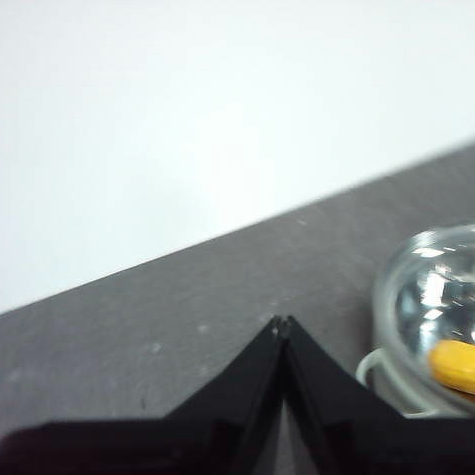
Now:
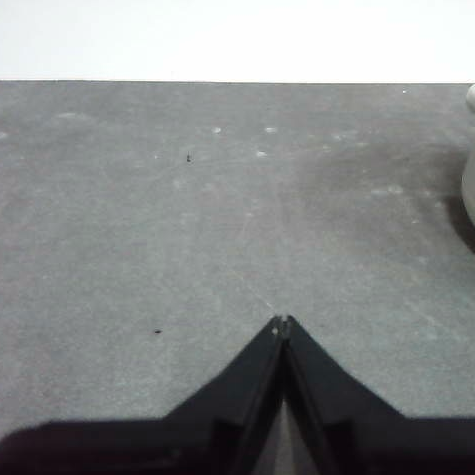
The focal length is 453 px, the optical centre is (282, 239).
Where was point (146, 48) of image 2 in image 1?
[60, 266]
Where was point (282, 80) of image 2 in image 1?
[193, 244]
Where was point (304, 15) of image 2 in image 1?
[194, 193]
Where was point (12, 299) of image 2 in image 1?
out of view
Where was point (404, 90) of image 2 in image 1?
[300, 223]
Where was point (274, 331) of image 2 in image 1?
on the gripper
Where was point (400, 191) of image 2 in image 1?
hidden
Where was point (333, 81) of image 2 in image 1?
[237, 228]
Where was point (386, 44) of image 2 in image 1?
[272, 188]
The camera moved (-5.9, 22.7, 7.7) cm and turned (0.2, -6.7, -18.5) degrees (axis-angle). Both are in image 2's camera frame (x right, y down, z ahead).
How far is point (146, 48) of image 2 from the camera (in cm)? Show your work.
Match in image 1: (60, 266)
Lens distortion: small
Corrected for the turn = (60, 266) rotated by (-0.2, 6.7, 18.5) degrees = (124, 206)
Parallax in y = 206 - 48 = 158 px
Pixels from centre = 206 - 239 = -33 px
Depth = (focal length × move down - pixels from centre × move ahead) / parallax = (453 × 22.7 - (-33) × 7.7) / 158 = (10283.1 - (-254.1)) / 158 = 10537.2 / 158 = 66.7 cm
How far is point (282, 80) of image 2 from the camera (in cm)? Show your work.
Match in image 1: (193, 244)
Lens distortion: small
Corrected for the turn = (193, 244) rotated by (-0.2, 6.7, 18.5) degrees = (249, 226)
Parallax in y = 226 - 80 = 146 px
Pixels from centre = 226 - 239 = -13 px
Depth = (focal length × move down - pixels from centre × move ahead) / parallax = (453 × 22.7 - (-13) × 7.7) / 146 = (10283.1 - (-100.1)) / 146 = 10383.2 / 146 = 71.1 cm
